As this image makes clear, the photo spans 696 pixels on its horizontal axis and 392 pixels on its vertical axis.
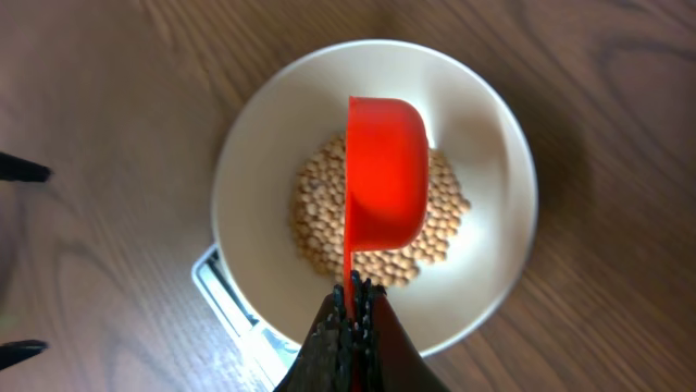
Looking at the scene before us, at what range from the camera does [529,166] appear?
161 mm

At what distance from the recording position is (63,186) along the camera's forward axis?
356mm

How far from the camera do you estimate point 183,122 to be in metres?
0.34

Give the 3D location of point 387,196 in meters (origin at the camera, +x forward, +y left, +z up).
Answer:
(0.100, -0.012, -0.001)

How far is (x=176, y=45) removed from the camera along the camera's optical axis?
35.1cm

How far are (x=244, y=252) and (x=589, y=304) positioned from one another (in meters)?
0.23

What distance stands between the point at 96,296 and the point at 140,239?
0.07 m

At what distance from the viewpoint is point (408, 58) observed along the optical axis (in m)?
0.19

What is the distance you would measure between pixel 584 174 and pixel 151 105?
1.254 feet

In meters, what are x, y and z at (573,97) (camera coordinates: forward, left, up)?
(0.260, -0.170, 0.072)

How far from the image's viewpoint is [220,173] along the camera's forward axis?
200 mm

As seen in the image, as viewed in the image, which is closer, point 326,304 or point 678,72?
point 326,304

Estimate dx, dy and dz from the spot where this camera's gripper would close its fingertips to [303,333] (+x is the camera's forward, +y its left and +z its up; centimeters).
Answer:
(8.7, 2.1, -3.7)

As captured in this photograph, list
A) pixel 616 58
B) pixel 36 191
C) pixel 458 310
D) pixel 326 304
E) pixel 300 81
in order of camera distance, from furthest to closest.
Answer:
1. pixel 36 191
2. pixel 616 58
3. pixel 300 81
4. pixel 458 310
5. pixel 326 304

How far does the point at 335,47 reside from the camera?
0.641 feet

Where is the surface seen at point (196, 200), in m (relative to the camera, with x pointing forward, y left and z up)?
(0.319, 0.134, -0.006)

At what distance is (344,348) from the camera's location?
0.07 metres

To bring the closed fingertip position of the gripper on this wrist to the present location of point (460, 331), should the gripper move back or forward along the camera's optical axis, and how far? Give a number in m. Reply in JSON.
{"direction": "forward", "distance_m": 0.064}

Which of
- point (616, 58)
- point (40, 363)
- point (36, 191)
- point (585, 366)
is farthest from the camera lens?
point (36, 191)

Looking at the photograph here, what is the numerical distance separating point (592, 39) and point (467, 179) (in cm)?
15.9

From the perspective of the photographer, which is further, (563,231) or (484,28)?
(484,28)

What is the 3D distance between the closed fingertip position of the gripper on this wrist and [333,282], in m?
0.14

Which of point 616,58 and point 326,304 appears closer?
point 326,304

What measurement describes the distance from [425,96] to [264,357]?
0.22m

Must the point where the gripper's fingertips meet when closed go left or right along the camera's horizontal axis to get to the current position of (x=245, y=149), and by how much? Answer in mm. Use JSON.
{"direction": "left", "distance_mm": 59}

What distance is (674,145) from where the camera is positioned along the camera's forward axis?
240 mm

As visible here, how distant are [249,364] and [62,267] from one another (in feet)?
0.71
